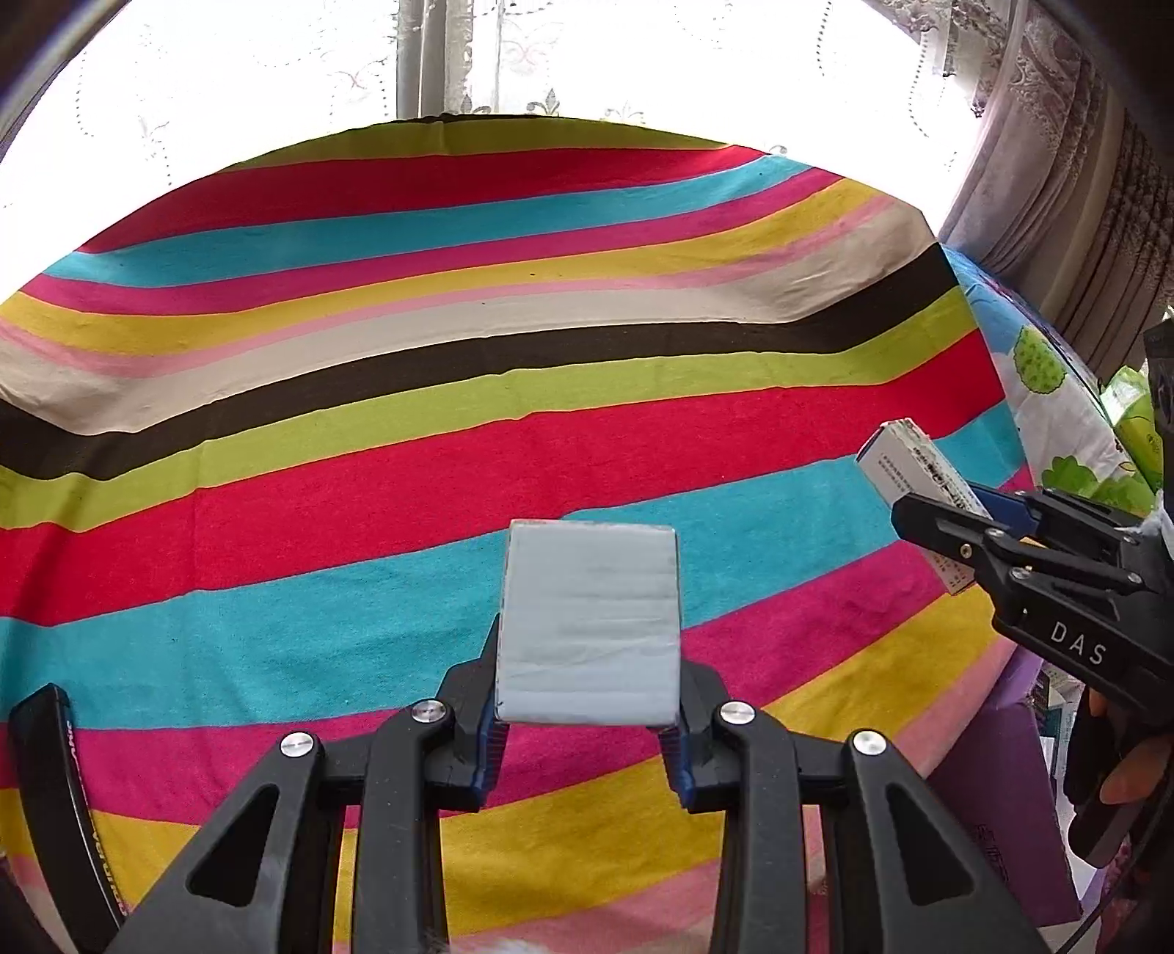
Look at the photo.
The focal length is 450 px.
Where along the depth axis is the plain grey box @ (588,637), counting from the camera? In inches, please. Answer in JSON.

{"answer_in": 3.1}

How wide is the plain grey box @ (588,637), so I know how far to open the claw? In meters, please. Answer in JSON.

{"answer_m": 0.032}

